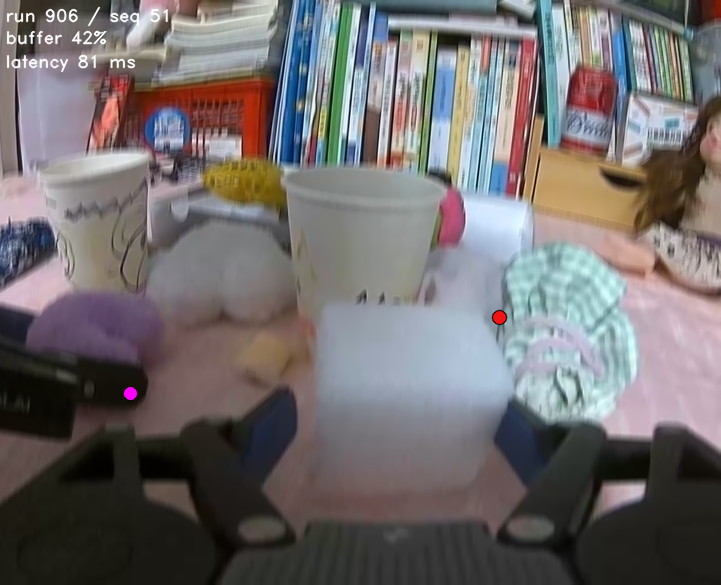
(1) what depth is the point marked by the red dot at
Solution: 0.220 metres.
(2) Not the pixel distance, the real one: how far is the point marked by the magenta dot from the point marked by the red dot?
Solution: 0.174 metres.
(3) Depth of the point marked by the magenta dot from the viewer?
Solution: 0.172 metres.
